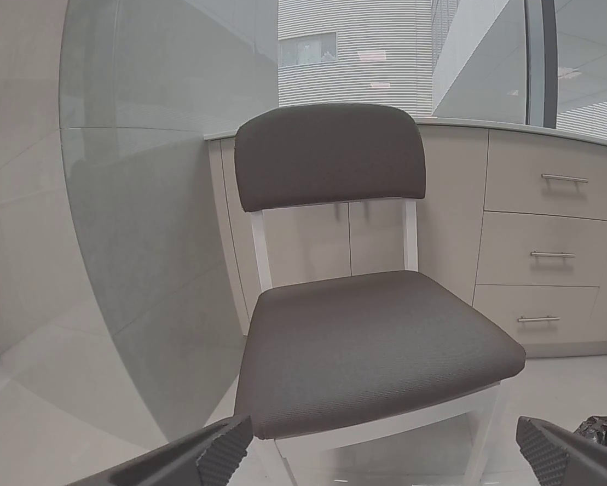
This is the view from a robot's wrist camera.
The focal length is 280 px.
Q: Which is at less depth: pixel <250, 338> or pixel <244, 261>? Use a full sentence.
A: Of the two, pixel <250, 338> and pixel <244, 261>, the one nearest the camera is pixel <250, 338>.
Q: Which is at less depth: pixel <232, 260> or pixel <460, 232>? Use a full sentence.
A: Of the two, pixel <232, 260> and pixel <460, 232>, the one nearest the camera is pixel <460, 232>.
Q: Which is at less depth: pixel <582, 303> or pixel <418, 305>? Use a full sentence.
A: Of the two, pixel <582, 303> and pixel <418, 305>, the one nearest the camera is pixel <418, 305>.
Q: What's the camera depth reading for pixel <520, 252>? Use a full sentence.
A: The range from the camera to pixel <520, 252> is 655 millimeters.
